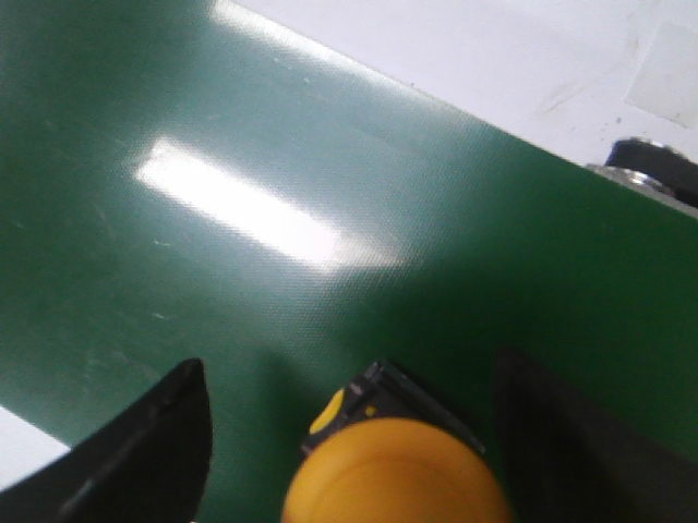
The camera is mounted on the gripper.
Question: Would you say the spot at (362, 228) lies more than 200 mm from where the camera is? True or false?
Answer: False

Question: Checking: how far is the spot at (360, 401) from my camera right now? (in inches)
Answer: 6.1 in

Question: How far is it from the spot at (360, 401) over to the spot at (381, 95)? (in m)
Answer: 0.093 m

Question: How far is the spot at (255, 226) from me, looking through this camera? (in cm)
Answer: 16.8 cm

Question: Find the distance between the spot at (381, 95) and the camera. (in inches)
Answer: 6.6 in

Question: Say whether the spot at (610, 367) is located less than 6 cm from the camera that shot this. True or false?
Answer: False

